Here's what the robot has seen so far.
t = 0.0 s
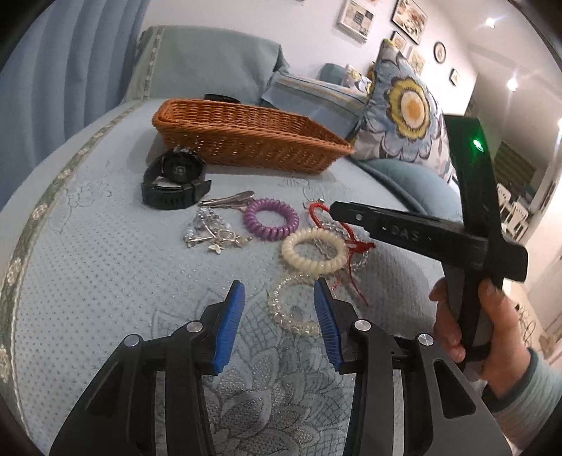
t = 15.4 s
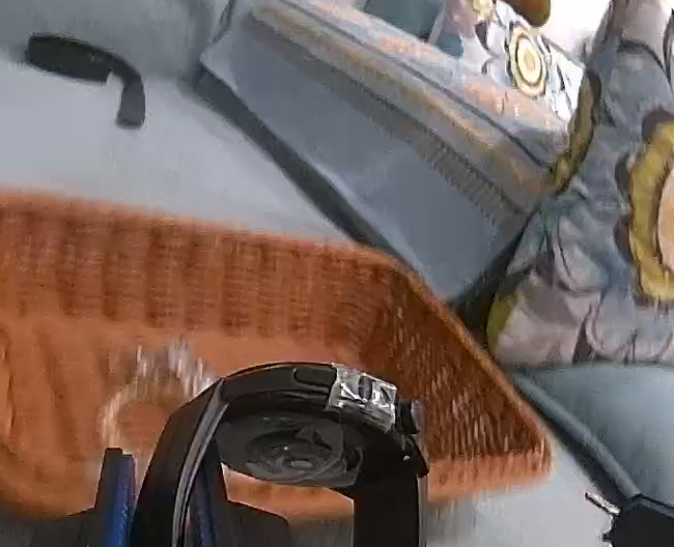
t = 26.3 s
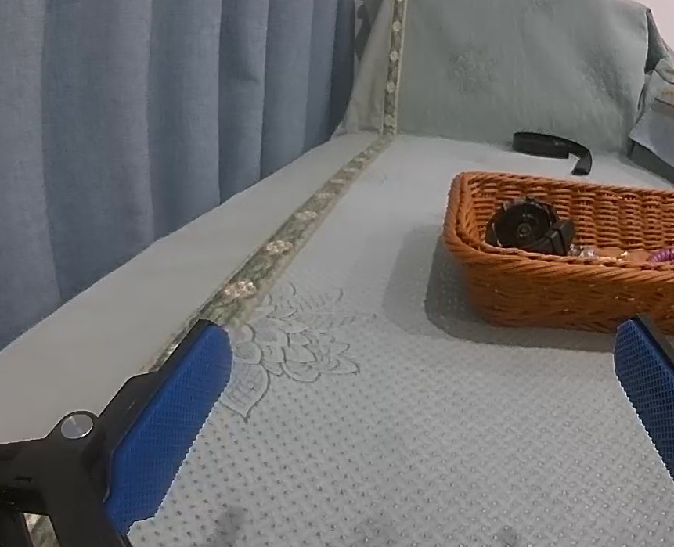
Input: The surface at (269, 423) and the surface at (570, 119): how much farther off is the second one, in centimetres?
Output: 82.0 cm
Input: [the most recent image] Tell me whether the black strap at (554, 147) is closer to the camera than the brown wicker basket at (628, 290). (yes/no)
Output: No
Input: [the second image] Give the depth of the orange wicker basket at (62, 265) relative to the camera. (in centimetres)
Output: 30.6 cm
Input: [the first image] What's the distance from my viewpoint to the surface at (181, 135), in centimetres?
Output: 20.5 cm
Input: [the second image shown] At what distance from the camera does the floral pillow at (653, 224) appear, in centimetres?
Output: 52.0 cm
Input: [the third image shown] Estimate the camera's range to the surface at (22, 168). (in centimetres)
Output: 35.2 cm
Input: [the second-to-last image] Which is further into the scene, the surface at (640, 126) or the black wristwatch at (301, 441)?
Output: The surface at (640, 126)
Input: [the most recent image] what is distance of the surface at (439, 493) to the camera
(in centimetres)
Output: 18.5 cm
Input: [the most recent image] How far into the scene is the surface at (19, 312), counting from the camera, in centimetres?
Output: 37.8 cm
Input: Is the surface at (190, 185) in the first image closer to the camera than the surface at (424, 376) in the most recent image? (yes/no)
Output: Yes
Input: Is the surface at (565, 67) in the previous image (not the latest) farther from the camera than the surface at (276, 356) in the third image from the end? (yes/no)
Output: Yes
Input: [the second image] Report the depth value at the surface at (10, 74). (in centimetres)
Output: 73.0 cm
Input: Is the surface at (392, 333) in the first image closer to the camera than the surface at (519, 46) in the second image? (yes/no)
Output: Yes
